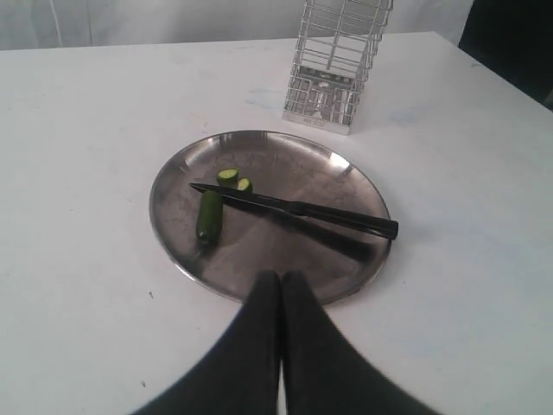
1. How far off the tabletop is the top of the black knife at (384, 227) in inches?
Its top is 1.3 inches up.
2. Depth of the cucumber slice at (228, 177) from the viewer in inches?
I'd say 18.9 inches.
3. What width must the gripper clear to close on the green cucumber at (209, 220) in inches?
Just about 0.9 inches.
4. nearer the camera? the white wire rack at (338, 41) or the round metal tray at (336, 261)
The round metal tray is nearer the lens.
